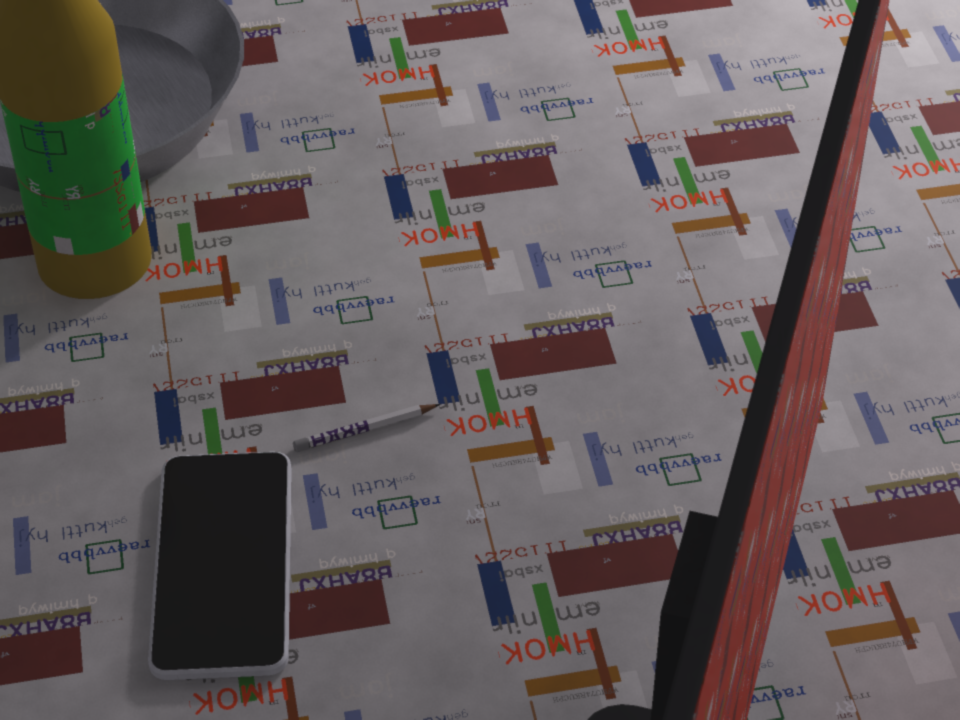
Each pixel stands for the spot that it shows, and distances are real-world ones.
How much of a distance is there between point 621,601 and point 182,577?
25.2 cm

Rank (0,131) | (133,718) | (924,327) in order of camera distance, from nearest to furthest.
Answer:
(133,718) < (924,327) < (0,131)

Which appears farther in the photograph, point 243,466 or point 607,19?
point 607,19

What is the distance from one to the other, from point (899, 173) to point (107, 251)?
54.3 centimetres

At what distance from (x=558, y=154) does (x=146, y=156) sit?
285mm

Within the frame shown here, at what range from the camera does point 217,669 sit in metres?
1.152

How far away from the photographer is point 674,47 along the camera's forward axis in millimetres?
1543

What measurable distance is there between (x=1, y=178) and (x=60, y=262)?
11.0 cm

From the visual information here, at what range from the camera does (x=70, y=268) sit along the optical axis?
52.96 inches

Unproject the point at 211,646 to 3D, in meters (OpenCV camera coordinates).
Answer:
(-0.150, 0.160, 1.162)

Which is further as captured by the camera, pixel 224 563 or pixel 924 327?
pixel 924 327

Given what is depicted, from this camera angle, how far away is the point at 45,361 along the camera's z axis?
4.349ft

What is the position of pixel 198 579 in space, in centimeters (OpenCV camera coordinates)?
(-16.1, 12.6, 119.4)

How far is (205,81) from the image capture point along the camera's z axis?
59.56 inches

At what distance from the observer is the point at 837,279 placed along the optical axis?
3.334ft

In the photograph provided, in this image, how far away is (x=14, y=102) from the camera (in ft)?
4.113

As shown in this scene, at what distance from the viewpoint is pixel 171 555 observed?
120.7 centimetres
